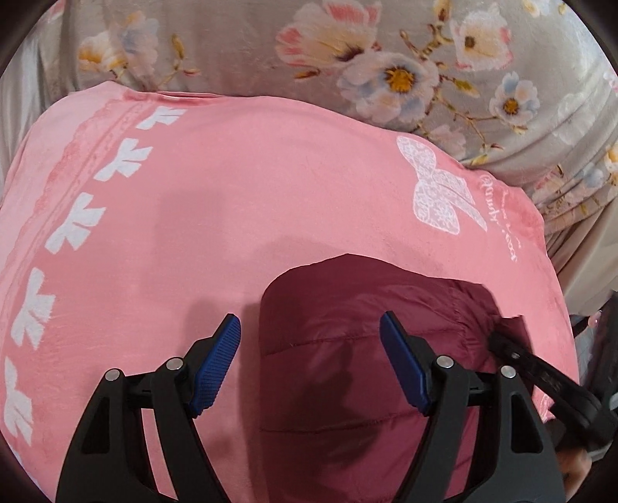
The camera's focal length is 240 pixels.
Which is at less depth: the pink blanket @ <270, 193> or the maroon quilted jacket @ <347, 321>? maroon quilted jacket
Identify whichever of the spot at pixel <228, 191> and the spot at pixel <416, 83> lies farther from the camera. spot at pixel <416, 83>
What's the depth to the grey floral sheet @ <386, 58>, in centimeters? 33.4
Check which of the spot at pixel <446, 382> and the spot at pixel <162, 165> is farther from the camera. spot at pixel <162, 165>
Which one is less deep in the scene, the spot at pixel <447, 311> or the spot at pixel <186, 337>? spot at pixel <447, 311>
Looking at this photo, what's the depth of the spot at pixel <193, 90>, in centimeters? 41.6
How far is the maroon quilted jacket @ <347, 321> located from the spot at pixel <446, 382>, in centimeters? 9.0
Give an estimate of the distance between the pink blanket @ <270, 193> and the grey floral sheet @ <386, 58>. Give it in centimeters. 36.1
